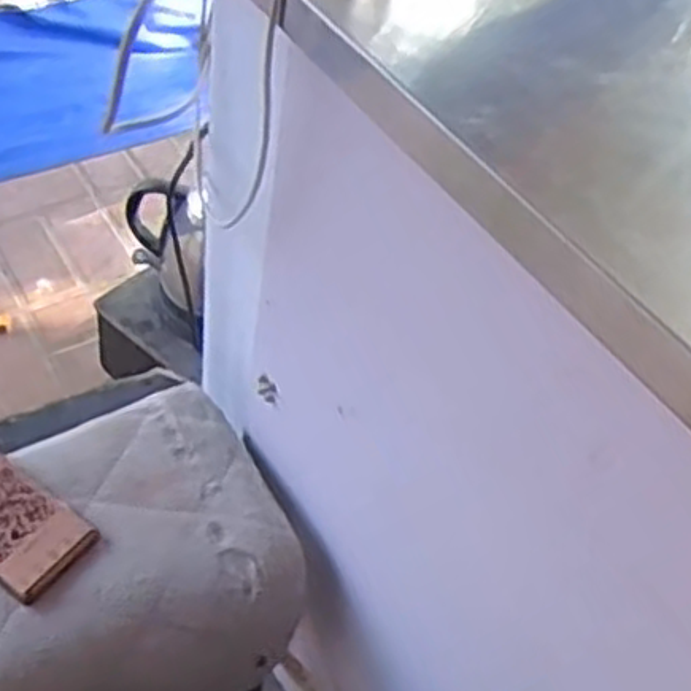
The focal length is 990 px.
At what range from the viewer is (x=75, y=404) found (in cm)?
86.4

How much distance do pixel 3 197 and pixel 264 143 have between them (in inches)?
44.80

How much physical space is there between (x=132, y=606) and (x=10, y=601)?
8.7cm

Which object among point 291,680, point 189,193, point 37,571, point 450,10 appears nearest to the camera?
point 450,10

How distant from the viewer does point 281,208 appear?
68.9 centimetres

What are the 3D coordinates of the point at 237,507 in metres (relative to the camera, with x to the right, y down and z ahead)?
(-0.086, 0.128, 0.799)

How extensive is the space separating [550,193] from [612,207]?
0.035 meters

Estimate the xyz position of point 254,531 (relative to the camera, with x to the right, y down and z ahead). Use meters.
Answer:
(-0.071, 0.144, 0.786)

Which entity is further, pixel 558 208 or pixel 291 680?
pixel 291 680

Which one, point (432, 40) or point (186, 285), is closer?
point (432, 40)

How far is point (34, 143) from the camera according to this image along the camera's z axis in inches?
57.52

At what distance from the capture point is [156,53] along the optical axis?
64.02 inches

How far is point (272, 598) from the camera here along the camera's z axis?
786mm

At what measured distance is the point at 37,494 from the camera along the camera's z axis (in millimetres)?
771

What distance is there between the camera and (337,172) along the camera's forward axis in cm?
63.7

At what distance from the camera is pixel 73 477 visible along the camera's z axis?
801 millimetres

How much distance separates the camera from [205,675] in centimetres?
77.9

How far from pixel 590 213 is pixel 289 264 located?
329 millimetres

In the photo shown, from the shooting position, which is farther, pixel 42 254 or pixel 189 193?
pixel 42 254

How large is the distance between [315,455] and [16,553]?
0.781 ft

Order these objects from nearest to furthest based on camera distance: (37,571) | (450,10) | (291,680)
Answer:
(450,10)
(37,571)
(291,680)

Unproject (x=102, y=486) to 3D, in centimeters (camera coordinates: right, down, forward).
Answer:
(-19.3, 11.2, 79.7)

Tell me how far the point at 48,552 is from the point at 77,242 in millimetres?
995
